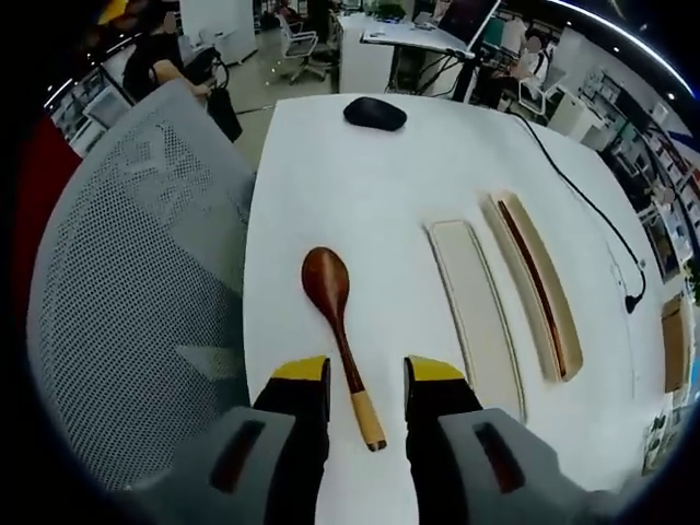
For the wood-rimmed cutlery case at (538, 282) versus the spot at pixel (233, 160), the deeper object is the spot at pixel (233, 160).
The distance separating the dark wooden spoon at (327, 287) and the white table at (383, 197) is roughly 12 cm.
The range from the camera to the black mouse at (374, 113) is 31 cm.
